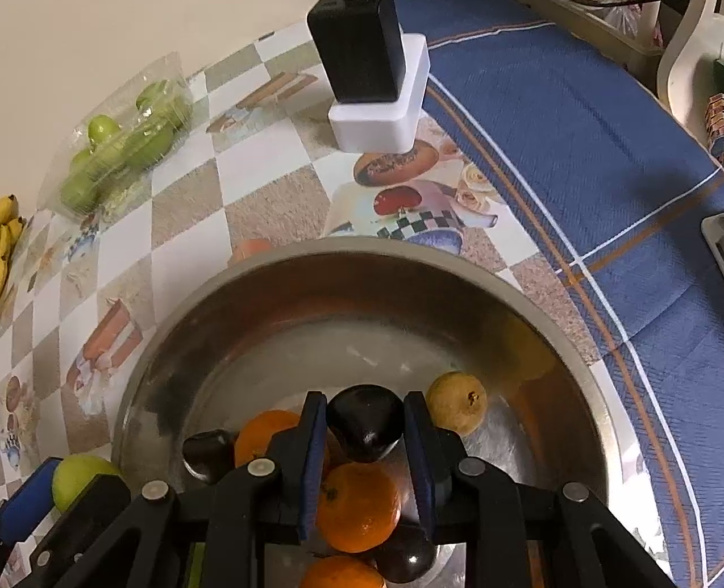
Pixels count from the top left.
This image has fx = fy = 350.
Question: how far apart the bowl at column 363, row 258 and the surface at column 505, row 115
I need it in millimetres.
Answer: My estimate is 150 millimetres.

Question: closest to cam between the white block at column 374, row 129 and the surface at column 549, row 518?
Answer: The surface at column 549, row 518 is in front.

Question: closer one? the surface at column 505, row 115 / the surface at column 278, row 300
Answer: The nearer one is the surface at column 278, row 300.

